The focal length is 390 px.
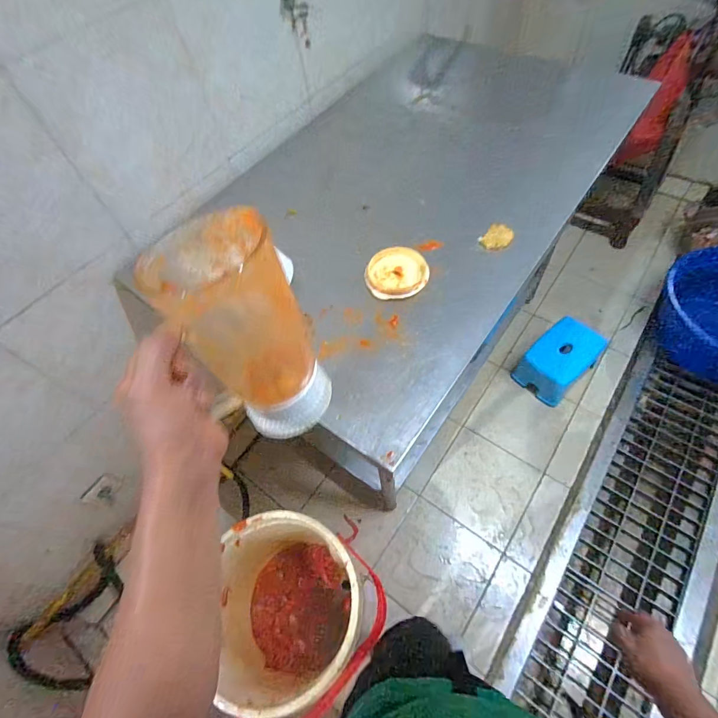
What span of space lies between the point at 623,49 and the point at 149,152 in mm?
1748

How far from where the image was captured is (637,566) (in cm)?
125.7

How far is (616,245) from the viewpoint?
1.765 m

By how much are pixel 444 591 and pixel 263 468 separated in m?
0.716

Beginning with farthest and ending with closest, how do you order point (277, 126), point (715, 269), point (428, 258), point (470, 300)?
1. point (715, 269)
2. point (277, 126)
3. point (428, 258)
4. point (470, 300)

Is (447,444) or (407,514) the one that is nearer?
(407,514)

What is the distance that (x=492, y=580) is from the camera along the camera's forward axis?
1.224 metres

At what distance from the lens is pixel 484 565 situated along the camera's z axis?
1.244 metres

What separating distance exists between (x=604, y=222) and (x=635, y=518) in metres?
1.254

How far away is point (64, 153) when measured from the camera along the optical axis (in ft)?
2.216

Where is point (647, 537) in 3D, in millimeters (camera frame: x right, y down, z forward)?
(955, 591, 1301)

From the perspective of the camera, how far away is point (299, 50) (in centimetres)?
94.7

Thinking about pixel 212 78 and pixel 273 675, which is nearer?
pixel 212 78

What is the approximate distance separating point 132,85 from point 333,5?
1.789 feet

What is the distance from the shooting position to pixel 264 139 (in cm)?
99.2

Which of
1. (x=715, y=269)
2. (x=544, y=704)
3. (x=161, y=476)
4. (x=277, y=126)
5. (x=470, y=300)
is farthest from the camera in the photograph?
(x=715, y=269)

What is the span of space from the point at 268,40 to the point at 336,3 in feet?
0.731

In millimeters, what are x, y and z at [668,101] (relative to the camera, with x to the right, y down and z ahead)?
(1145, -951, 1453)

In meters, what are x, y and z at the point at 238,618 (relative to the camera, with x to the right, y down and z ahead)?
(-0.320, 0.688, 1.042)

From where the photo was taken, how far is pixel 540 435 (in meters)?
1.426

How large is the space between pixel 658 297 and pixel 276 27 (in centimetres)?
165.4

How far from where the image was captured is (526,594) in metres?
1.208
